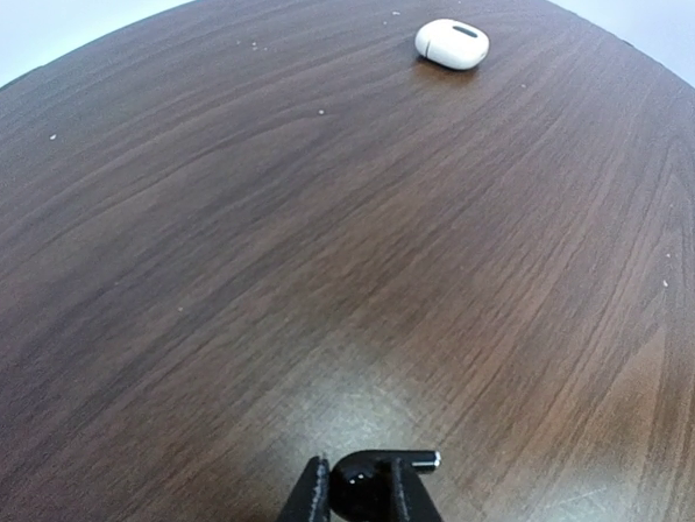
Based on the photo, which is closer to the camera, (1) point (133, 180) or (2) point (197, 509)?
(2) point (197, 509)

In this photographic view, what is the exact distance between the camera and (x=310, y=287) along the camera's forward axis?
0.130 meters

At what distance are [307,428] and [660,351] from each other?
5.62 inches

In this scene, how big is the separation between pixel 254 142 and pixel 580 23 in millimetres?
480

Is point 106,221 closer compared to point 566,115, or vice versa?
point 106,221

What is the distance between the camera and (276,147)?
17.1 centimetres

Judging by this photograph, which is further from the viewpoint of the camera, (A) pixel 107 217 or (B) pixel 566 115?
(B) pixel 566 115

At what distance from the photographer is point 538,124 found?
0.677ft

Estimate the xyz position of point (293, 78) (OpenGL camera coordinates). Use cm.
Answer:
(-3.1, 10.5, -20.9)

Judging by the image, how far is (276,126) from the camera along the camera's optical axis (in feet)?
0.591

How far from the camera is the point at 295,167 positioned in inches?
6.44

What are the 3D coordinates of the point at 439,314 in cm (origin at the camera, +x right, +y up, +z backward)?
(3.1, -1.8, -12.8)

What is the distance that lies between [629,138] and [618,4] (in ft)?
1.316

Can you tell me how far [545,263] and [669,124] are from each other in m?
0.263

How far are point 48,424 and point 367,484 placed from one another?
10.1 centimetres

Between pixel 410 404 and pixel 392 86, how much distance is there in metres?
0.176

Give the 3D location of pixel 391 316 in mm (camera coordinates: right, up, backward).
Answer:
(14, -18, -126)

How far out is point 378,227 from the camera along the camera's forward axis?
0.147 metres

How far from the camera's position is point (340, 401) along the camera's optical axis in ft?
0.356

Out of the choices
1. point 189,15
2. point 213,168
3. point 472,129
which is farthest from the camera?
point 189,15

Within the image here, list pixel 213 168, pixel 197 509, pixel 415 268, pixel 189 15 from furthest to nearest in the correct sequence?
pixel 189 15 → pixel 213 168 → pixel 415 268 → pixel 197 509

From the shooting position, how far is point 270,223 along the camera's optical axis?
0.145 metres

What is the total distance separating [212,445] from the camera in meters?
0.097
